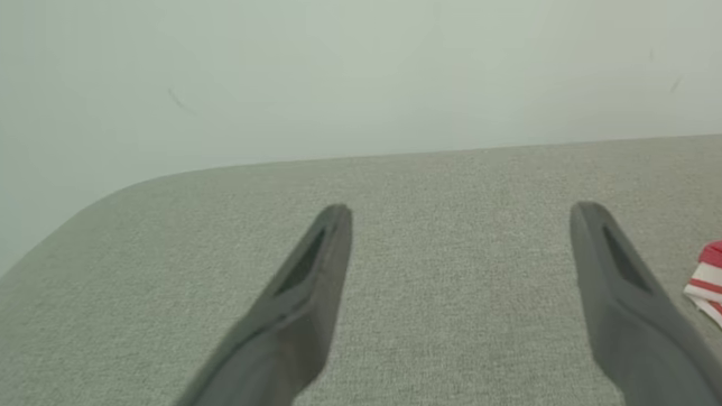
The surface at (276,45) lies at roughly 64.1cm from the camera.
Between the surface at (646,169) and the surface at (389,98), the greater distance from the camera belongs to the surface at (389,98).
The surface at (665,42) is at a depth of 57.6cm.
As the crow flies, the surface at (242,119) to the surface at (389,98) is 17.8cm.
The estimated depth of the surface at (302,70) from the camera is 65.0cm.
